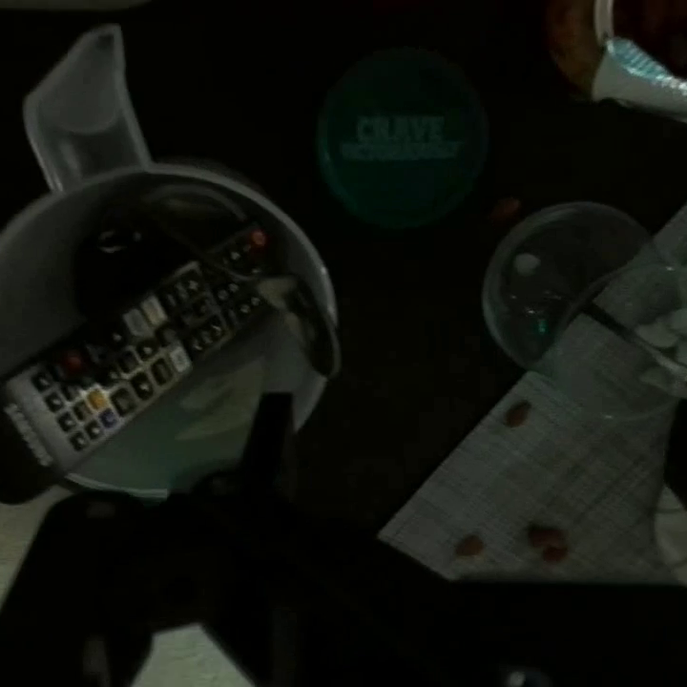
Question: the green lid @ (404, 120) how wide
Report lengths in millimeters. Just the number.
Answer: 83

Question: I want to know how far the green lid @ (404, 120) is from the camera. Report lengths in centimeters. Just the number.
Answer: 34.1

